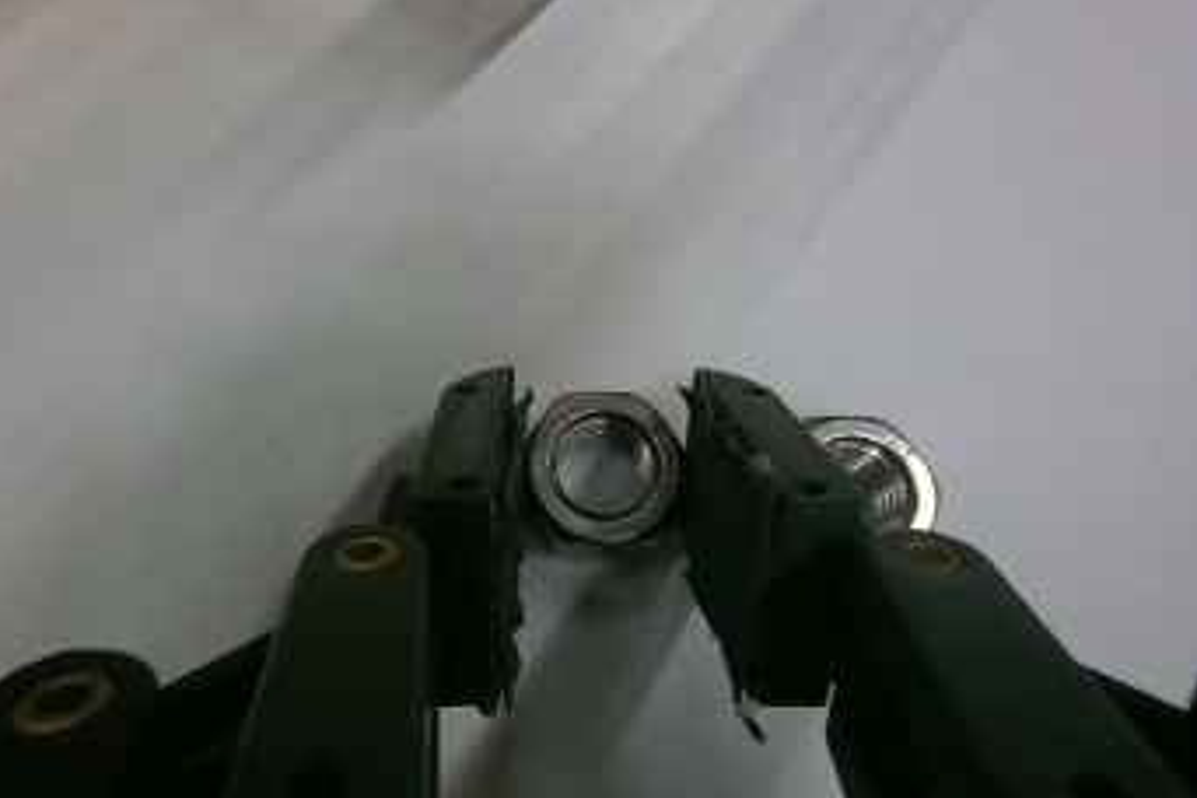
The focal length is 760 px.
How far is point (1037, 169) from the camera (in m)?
0.13
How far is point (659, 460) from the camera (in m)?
0.09
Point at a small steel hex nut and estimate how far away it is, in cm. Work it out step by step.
Location: (596, 418)
Edges: (530, 469), (680, 469)
Size in pixels = 680 - 530 = 150 px
Actual size: about 1.8 cm
Distance from the camera = focal length * actual size / size in pixels = 760 * 1.8 / 150 = 9.1 cm
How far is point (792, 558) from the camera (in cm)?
6.6
